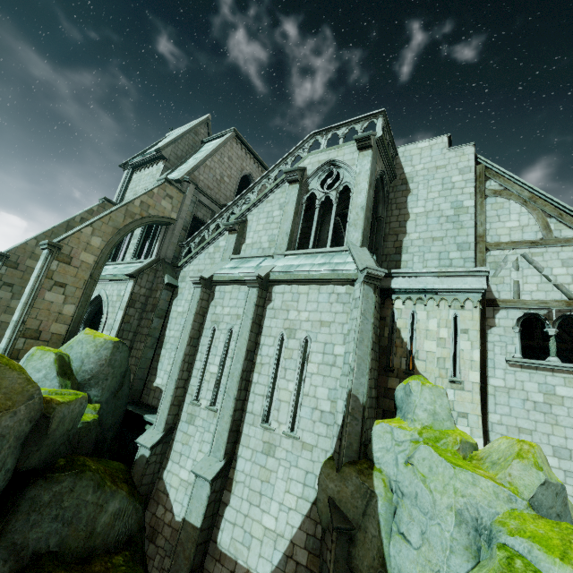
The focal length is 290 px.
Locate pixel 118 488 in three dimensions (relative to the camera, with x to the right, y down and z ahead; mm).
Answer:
(-5186, 6238, 8852)

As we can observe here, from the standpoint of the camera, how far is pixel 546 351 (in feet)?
62.3

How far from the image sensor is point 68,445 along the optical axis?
865 centimetres

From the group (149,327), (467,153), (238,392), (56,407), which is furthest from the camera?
(149,327)

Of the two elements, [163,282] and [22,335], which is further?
[163,282]

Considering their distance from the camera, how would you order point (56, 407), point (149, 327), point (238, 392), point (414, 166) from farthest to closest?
1. point (149, 327)
2. point (414, 166)
3. point (238, 392)
4. point (56, 407)

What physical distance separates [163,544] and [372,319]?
9.91m

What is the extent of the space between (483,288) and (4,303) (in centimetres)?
2323

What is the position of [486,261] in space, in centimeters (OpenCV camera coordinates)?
(789, -97, 1130)

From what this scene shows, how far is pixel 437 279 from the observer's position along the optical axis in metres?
10.9

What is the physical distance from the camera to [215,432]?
9.48 meters

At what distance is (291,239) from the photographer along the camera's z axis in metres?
12.5

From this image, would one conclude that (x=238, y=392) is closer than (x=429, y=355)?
Yes

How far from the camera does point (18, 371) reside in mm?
6770

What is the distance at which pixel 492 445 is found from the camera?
634 centimetres

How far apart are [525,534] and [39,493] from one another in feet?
34.9

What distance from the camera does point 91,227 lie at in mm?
13234

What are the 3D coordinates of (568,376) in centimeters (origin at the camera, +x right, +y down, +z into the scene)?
(892, 284, 905)

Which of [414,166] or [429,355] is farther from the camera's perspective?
[414,166]

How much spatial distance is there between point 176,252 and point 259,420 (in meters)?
11.4

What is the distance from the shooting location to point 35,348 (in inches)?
418

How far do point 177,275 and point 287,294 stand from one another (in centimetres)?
846

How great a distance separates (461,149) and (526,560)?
13879 mm
